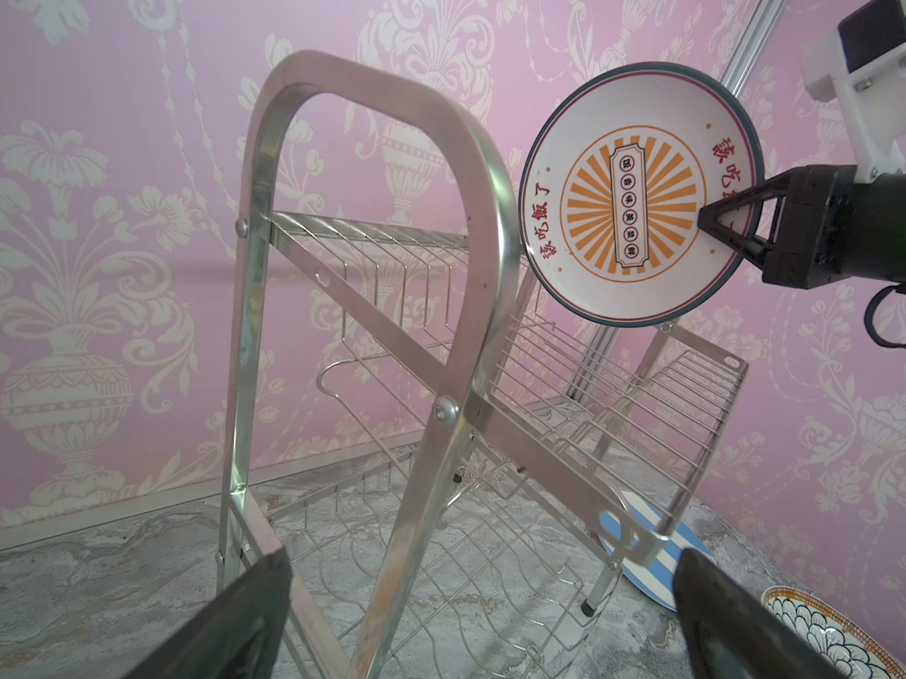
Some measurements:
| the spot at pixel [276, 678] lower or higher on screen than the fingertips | Lower. |
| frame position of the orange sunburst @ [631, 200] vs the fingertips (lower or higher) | Higher. |
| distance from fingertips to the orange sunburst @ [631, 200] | 335 millimeters. |
